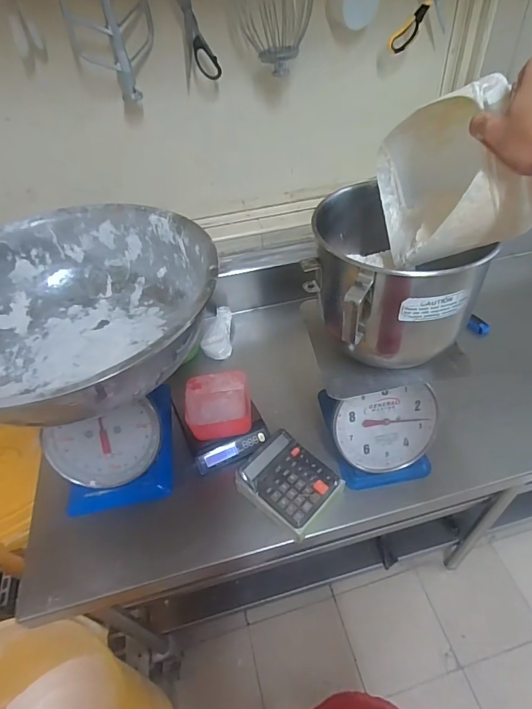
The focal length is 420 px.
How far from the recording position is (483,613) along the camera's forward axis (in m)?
1.241

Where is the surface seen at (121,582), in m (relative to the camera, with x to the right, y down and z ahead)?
(-0.249, 0.400, 0.729)

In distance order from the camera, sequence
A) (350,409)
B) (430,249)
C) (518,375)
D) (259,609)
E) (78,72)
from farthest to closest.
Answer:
(259,609) > (518,375) > (78,72) > (350,409) > (430,249)

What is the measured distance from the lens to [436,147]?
508 millimetres

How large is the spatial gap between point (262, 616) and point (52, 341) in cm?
110.1

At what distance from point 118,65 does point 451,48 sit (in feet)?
2.326

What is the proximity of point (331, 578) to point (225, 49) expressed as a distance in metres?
1.454

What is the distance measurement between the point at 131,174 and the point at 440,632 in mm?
1549

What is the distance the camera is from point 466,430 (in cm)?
99.5

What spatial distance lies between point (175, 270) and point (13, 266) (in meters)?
0.270

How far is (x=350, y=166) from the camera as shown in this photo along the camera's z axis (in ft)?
3.470

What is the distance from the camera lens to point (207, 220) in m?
1.068

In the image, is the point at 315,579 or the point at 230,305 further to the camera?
the point at 315,579

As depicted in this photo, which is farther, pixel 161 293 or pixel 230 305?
pixel 230 305

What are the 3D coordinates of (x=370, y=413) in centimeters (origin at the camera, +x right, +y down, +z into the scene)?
(19.3, 11.0, 74.6)

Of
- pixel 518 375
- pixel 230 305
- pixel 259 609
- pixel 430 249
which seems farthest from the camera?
pixel 259 609

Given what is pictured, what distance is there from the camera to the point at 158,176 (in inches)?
38.53

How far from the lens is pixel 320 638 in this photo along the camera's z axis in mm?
1273

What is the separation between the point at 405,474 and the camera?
775mm

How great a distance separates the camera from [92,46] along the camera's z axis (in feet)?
2.518

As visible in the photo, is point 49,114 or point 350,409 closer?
point 350,409

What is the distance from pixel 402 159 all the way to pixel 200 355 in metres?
0.666

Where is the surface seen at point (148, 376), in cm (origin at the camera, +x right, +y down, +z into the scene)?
(-15.0, 3.0, 54.5)
